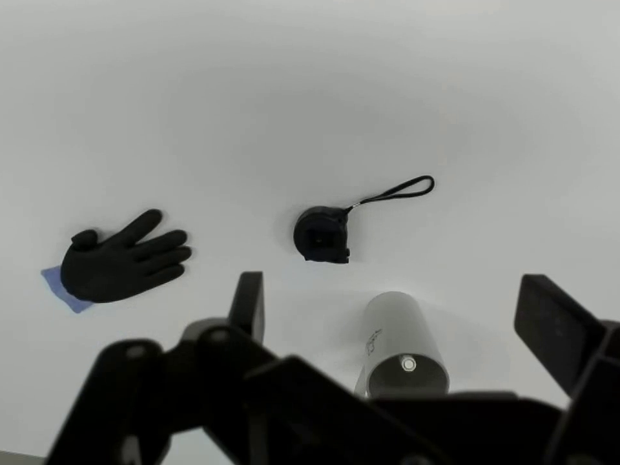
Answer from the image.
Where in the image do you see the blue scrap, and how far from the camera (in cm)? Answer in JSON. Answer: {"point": [61, 292], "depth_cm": 60.0}
